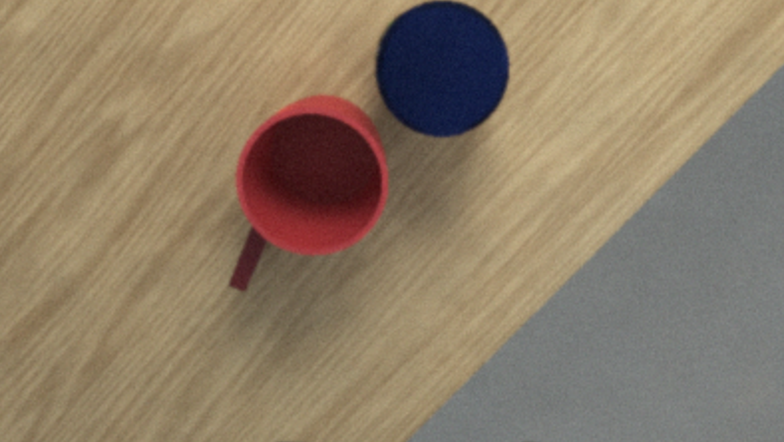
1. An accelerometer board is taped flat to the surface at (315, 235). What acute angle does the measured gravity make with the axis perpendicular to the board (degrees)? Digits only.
89
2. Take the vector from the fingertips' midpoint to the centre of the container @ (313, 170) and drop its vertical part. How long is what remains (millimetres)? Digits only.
43
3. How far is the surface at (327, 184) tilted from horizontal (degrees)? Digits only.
0
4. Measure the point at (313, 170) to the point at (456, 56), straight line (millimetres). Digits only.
161
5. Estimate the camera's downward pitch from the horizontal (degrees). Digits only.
75
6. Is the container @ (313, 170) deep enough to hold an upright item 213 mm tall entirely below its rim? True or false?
false
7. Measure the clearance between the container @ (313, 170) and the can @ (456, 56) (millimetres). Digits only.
17
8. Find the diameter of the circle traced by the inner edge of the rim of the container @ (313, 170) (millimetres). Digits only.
79
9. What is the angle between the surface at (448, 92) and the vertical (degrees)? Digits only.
90
